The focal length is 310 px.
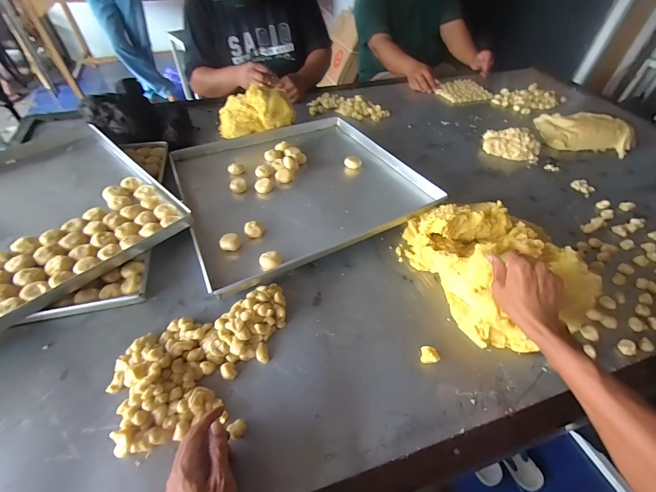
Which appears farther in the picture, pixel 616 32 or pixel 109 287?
pixel 616 32

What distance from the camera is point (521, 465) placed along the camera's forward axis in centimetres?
94.4

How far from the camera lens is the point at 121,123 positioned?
2.589 ft

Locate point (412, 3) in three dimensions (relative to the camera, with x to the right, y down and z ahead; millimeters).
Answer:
(344, -983, 1269)

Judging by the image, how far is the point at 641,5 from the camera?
1671 mm

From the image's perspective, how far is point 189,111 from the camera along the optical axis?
3.011 feet

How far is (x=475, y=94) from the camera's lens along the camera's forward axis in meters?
1.105

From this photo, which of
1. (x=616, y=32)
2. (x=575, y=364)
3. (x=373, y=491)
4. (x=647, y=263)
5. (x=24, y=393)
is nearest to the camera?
(x=575, y=364)

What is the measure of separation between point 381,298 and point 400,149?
1.600 ft

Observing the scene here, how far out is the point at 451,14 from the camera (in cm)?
138.5

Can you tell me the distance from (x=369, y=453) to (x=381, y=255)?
34.0 centimetres

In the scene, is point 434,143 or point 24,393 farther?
point 434,143

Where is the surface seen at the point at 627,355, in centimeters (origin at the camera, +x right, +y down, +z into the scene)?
(46.9, 17.2, 49.1)

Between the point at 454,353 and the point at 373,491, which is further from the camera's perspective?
the point at 454,353

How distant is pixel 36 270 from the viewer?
51.8cm

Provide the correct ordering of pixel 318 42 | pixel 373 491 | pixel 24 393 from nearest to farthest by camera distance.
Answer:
1. pixel 373 491
2. pixel 24 393
3. pixel 318 42

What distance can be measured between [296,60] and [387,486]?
1254 millimetres

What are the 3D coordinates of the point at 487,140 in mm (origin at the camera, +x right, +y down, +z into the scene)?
(449, -296, 882)

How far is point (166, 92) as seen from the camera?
7.444 ft

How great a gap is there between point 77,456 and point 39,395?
120 millimetres

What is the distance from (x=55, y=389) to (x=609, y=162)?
1.320 metres

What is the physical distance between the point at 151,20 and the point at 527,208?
2457 mm

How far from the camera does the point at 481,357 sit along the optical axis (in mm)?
491
